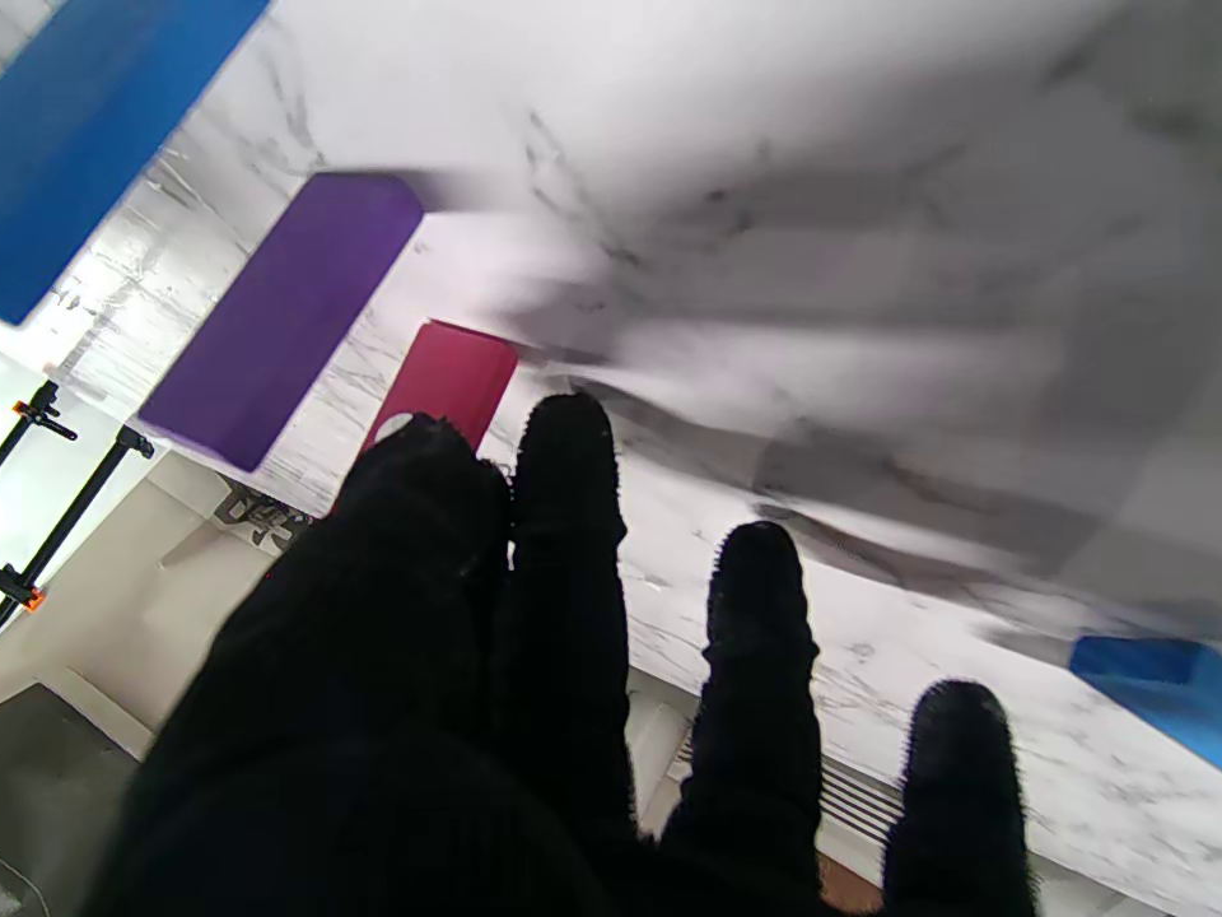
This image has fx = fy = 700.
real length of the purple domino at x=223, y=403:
4.3 cm
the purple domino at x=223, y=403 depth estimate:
8.5 cm
